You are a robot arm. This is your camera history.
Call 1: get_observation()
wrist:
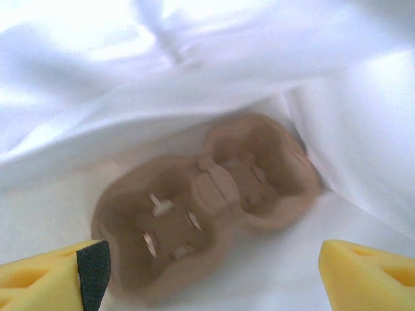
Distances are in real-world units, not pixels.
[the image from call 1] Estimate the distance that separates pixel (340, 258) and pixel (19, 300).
~8.5 centimetres
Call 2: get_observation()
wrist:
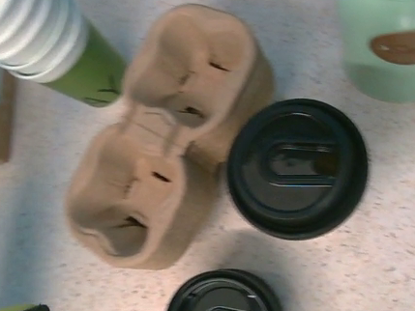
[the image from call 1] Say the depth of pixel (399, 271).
~6.8 centimetres
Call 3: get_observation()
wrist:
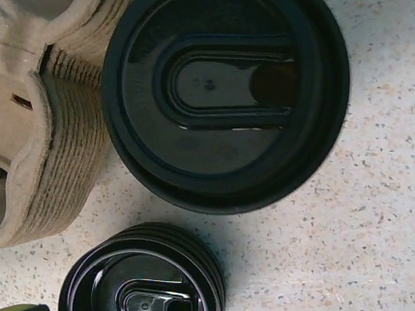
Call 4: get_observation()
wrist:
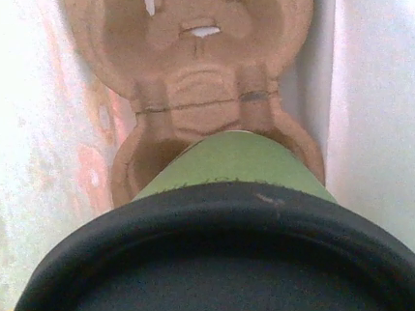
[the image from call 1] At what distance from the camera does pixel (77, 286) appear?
~7.4 centimetres
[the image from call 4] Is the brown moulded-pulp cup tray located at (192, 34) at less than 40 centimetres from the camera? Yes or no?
yes
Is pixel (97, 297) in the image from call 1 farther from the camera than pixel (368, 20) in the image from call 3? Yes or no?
no
